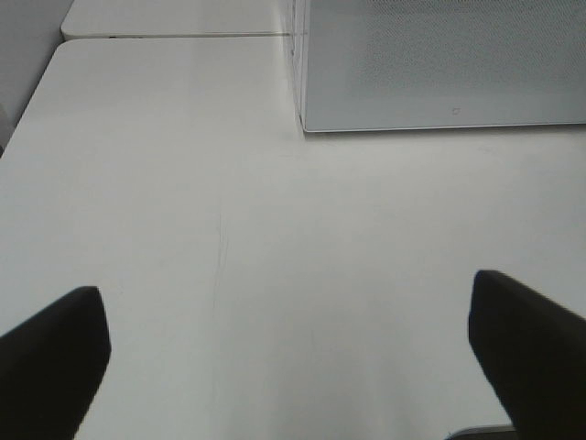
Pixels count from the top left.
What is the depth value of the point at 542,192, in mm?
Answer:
It's roughly 466 mm from the lens.
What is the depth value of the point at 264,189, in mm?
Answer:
It's roughly 474 mm from the lens.
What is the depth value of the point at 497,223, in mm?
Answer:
It's roughly 441 mm from the lens.
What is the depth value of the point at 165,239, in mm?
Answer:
It's roughly 432 mm from the lens.
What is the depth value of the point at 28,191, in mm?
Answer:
It's roughly 474 mm from the lens.
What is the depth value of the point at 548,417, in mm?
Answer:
It's roughly 91 mm from the lens.
